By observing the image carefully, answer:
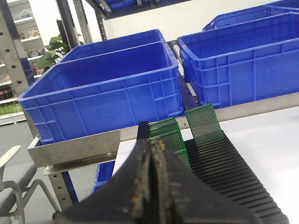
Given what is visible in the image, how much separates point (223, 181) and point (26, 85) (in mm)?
641

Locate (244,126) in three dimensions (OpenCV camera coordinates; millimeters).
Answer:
(230, 62, 562)

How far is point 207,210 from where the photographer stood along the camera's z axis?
55 mm

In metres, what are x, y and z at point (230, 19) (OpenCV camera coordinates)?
(0.599, -0.615, 1.726)

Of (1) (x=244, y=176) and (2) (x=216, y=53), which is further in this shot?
(2) (x=216, y=53)

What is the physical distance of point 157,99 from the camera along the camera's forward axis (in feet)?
1.964

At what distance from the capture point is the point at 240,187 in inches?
12.99

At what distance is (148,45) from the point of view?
0.836m

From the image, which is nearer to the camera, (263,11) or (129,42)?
(129,42)

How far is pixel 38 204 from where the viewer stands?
1.668 metres

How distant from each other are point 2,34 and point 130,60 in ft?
1.321

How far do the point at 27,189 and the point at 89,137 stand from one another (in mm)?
853

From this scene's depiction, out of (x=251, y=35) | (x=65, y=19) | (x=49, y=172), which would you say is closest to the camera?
(x=49, y=172)

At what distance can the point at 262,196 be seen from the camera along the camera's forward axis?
0.995 ft

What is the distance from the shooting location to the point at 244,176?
350mm

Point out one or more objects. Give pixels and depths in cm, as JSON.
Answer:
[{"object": "circuit boards", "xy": [204, 123], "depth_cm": 47.3}]

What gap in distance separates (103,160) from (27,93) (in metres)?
0.277

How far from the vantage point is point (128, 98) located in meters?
0.591
